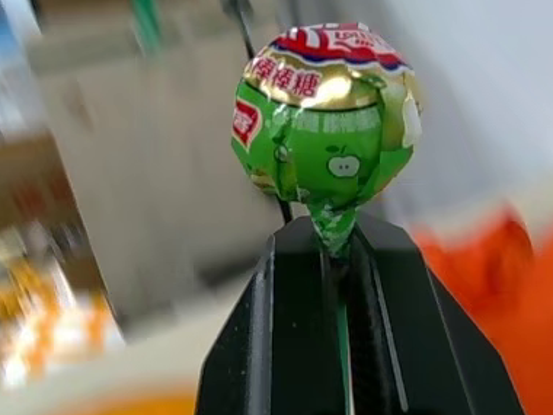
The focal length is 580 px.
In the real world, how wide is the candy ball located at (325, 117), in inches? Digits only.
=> 1
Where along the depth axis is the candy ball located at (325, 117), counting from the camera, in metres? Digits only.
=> 0.07
